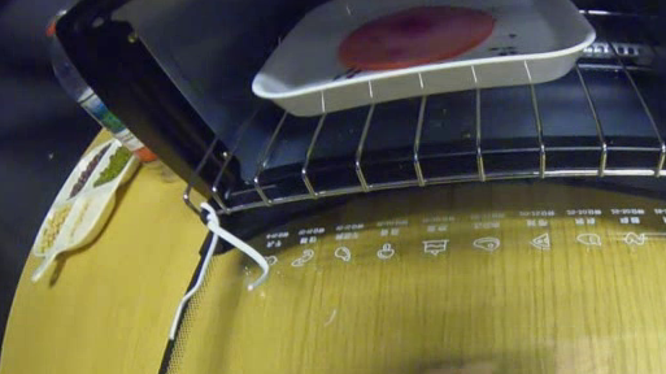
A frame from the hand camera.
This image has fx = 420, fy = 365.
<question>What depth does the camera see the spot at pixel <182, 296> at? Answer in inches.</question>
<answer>11.2 inches.</answer>
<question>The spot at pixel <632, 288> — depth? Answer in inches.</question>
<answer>5.8 inches.</answer>
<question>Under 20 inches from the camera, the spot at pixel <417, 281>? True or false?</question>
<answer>True.</answer>
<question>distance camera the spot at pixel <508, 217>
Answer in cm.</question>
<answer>20.7 centimeters.</answer>
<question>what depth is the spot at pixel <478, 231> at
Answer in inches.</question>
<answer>8.2 inches.</answer>
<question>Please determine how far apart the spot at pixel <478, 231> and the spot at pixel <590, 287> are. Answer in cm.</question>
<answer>6.8 centimeters.</answer>
